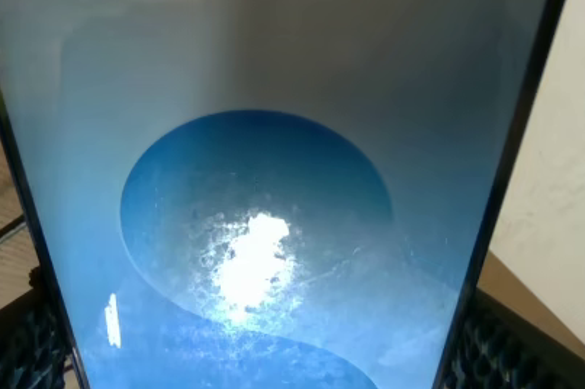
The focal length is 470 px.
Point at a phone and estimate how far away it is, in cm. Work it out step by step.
Position in the image: (263, 48)
Edges: (3, 145), (517, 145)
Apparent span = 517 - 3 = 514 px
Physical span ≈ 8.1 cm
Distance from the camera = focal length × physical span / apparent span = 470 × 8.1 / 514 = 7.4 cm
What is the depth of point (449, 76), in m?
0.068
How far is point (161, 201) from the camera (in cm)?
8.0
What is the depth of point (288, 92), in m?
0.071
